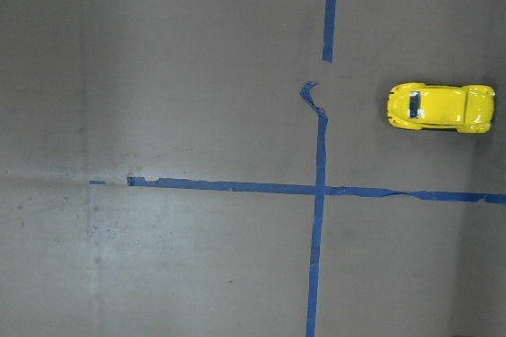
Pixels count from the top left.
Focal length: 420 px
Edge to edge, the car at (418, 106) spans 4.2 centimetres.
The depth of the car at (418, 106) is 41.8 centimetres.
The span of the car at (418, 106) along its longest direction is 10.1 centimetres.
